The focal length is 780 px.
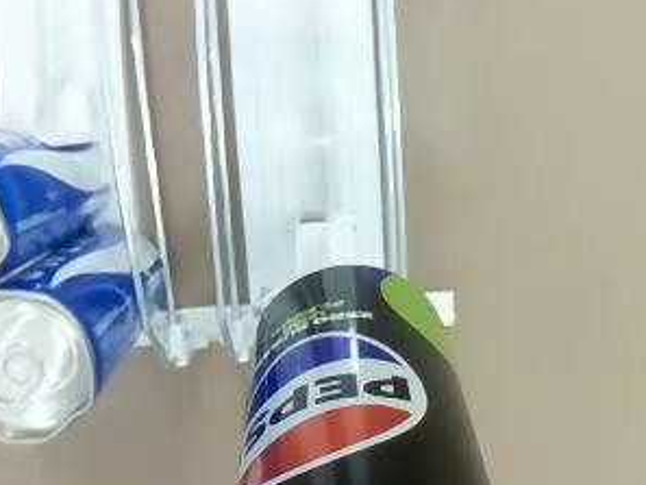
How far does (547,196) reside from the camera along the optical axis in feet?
1.238

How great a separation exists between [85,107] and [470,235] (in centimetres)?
19.5

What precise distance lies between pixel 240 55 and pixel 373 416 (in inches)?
9.90

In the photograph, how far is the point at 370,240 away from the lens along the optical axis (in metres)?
0.372

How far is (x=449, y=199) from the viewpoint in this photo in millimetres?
376

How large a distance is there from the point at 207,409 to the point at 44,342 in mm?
165

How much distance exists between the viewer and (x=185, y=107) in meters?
0.366

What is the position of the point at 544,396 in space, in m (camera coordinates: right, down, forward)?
(0.116, 0.079, 0.393)

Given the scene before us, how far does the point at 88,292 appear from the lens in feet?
0.856

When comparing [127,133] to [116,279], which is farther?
[127,133]

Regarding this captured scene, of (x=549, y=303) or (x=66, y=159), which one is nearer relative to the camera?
(x=66, y=159)

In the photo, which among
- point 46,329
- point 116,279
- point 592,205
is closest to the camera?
point 46,329

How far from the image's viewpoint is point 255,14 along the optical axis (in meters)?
0.357

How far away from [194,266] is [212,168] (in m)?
0.048

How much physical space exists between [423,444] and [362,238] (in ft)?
0.773

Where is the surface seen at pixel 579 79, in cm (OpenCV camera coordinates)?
(12.4, -8.3, 36.9)

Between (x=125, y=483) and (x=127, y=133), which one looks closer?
(x=127, y=133)

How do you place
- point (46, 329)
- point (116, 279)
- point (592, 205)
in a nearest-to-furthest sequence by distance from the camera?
1. point (46, 329)
2. point (116, 279)
3. point (592, 205)

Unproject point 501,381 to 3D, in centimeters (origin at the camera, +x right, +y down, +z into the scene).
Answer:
(9.2, 7.0, 39.1)

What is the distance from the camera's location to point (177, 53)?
362 millimetres

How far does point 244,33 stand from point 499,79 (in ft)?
0.398

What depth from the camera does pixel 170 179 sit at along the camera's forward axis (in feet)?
1.217

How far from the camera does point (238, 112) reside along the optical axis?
364 millimetres
